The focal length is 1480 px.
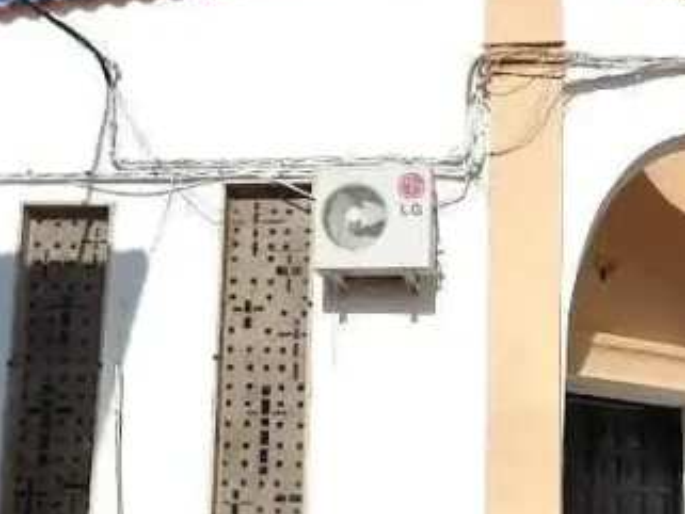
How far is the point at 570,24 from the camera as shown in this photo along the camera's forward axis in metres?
10.0

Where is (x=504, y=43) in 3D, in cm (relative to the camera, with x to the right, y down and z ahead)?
(109, -143, 996)

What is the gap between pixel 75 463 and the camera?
33.9ft

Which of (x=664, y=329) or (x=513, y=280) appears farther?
(x=664, y=329)

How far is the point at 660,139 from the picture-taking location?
32.3ft

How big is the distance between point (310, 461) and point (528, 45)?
3130 mm

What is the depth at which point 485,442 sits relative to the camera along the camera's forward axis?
950 centimetres

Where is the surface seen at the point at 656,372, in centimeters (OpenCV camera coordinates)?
(232, 85, 1093)

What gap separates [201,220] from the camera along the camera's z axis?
10372mm

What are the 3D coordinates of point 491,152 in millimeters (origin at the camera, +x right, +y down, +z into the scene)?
(993, -694, 9874)

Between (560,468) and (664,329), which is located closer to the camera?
(560,468)

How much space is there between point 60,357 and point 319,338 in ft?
6.27

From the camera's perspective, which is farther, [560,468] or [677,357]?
[677,357]

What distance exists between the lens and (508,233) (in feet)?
31.9

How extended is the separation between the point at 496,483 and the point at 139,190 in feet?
10.7

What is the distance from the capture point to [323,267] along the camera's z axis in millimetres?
9755

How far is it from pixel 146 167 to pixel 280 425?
2070mm

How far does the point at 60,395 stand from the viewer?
10.4 m

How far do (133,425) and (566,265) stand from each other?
3.15 m

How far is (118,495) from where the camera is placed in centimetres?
1009

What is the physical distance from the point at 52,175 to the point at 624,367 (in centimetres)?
436
